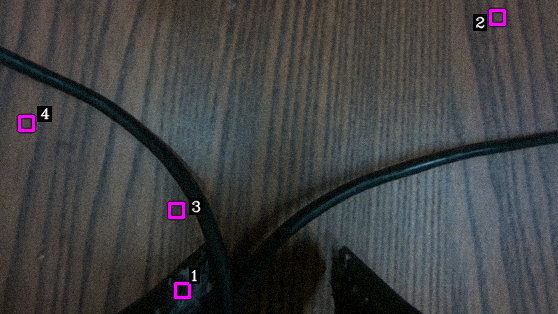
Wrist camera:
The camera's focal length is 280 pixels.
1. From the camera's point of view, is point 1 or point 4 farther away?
Point 4
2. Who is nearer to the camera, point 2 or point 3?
Point 3
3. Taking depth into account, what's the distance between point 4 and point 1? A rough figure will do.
8 cm
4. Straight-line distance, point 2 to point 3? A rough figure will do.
15 cm
